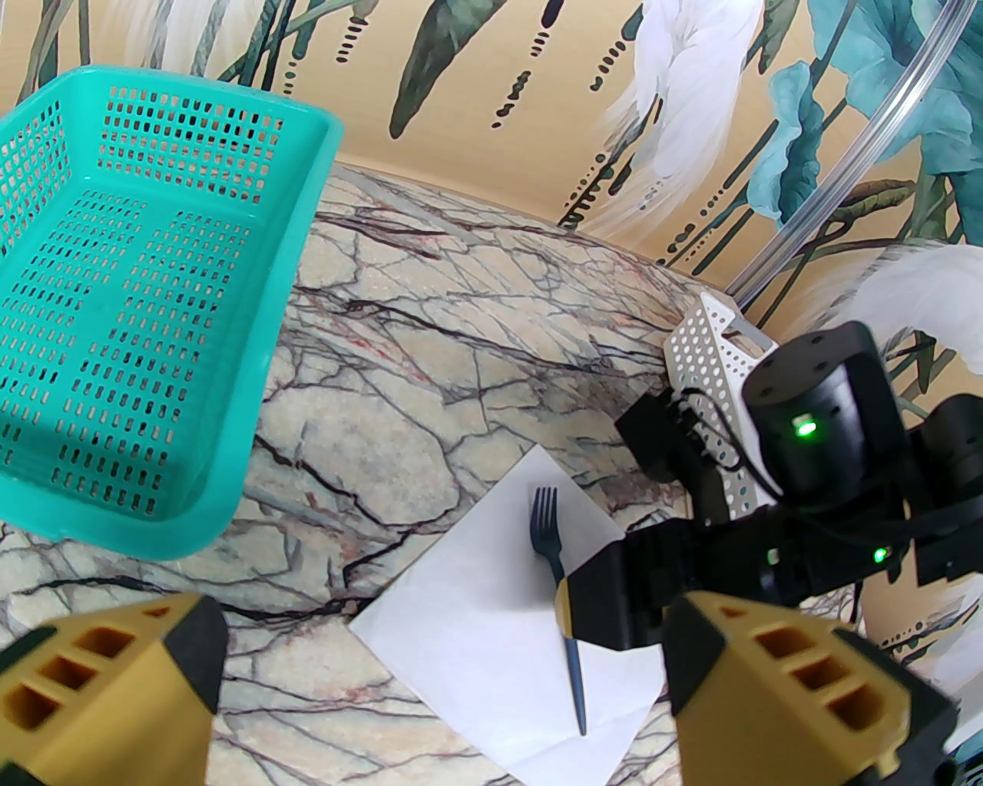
Q1. For a person standing where the camera is and facing the same way, which hand, left or right, is nearer to the teal basket at (158,200)?
A1. left

Q2. Which vertical rule-of-thirds line is the teal basket at (158,200) farther from: right or left?
A2. right

